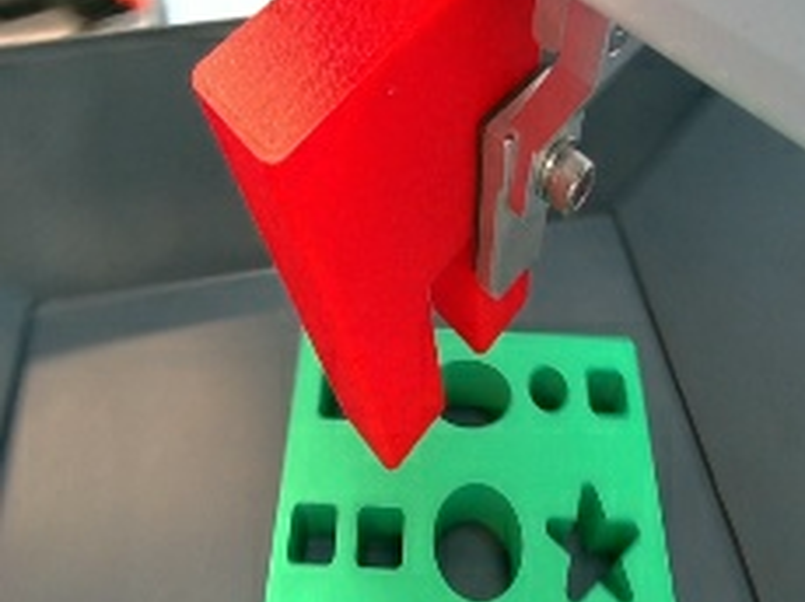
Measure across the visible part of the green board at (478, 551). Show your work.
Physical span ≈ 22.5 cm
Opposite edges: (274, 551), (663, 551)
Span in the image = 663 - 274 = 389 px
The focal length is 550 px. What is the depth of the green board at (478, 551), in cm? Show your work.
Distance = focal length × physical span / span in the image = 550 × 22.5 / 389 = 31.8 cm
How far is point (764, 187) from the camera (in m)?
0.40
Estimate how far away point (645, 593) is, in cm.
30.8
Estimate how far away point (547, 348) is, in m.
0.38
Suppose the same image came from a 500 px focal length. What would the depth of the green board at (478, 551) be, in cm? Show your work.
Distance = focal length × physical span / span in the image = 500 × 22.5 / 389 = 28.9 cm
